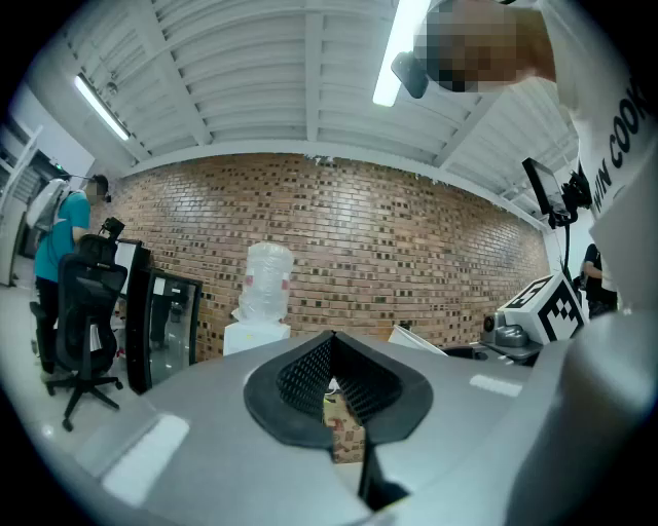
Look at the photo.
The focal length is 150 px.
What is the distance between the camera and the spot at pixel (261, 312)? 73.3 cm
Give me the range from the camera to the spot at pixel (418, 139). 144.4 cm
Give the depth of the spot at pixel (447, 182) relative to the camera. 154.3 cm
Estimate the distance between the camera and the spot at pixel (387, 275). 118.6 cm
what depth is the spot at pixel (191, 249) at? 108.1 cm
